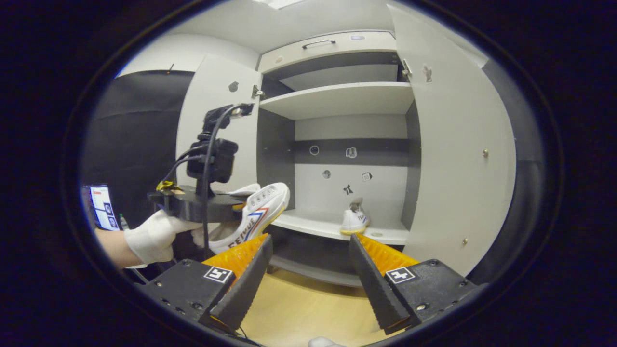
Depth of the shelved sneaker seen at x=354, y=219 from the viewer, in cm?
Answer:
around 36.4 cm
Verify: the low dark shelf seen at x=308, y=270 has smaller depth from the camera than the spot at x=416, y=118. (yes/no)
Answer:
no
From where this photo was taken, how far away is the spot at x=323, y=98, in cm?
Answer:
around 41.2 cm
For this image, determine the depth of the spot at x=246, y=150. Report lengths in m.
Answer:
around 0.431 m
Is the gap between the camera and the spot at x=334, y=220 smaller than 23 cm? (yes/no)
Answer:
no
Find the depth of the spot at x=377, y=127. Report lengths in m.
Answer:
around 0.541 m
